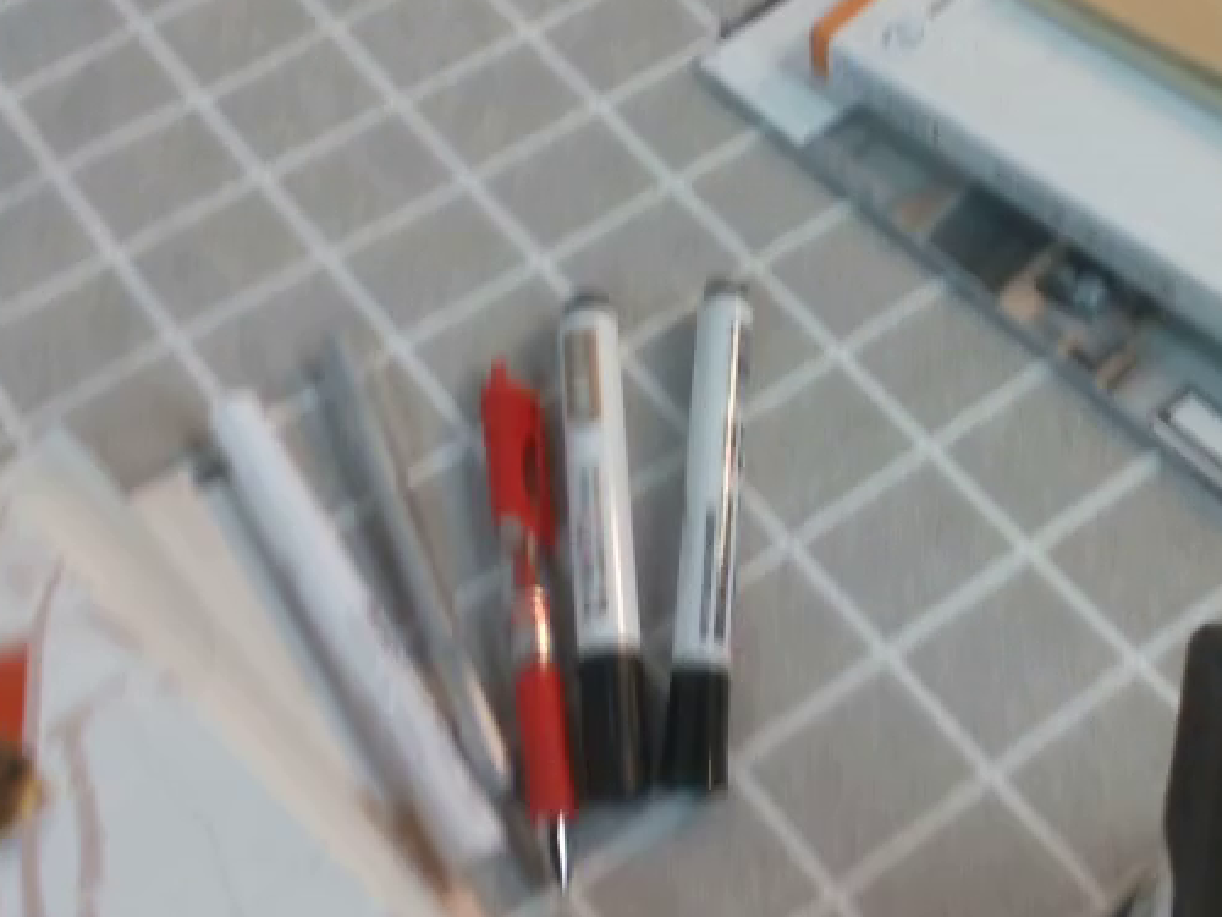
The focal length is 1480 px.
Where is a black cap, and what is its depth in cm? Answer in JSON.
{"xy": [692, 764], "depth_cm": 34.5}
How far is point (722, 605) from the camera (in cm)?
37.4
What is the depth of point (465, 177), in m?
0.444
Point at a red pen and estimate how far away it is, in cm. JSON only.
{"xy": [509, 407], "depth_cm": 39.2}
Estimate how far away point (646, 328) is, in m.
0.415
